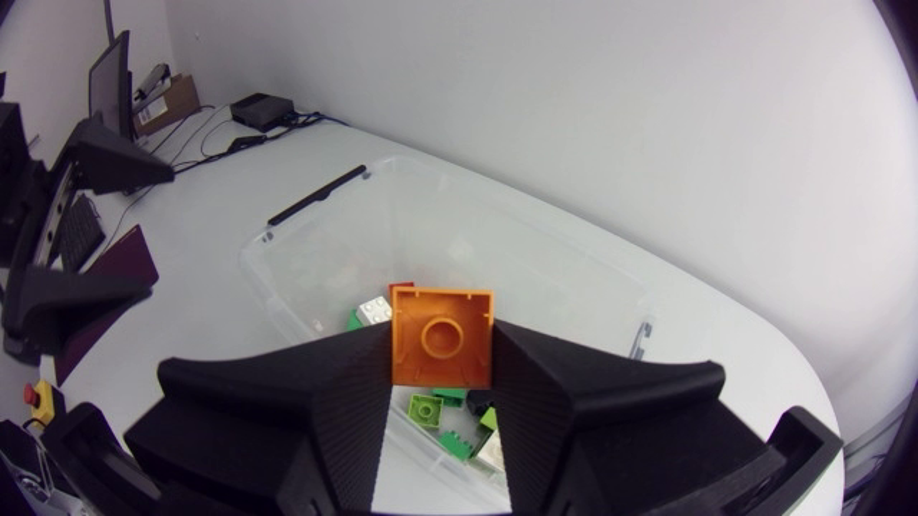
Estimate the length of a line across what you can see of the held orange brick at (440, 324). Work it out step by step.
Real span ~ 3.1 cm
Opposite edges: (437, 386), (442, 288)
Apparent span = sqrt((442 - 437)**2 + (386 - 288)**2) = 98 px
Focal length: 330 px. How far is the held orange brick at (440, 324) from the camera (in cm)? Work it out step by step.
Depth = focal length * real span / apparent span = 330 * 3.1 / 98 = 10.4 cm
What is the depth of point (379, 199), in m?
0.326
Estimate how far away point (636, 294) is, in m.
0.213
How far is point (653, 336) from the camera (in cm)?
37.0
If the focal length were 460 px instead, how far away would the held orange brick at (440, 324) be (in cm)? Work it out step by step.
Depth = focal length * real span / apparent span = 460 * 3.1 / 98 = 14.6 cm
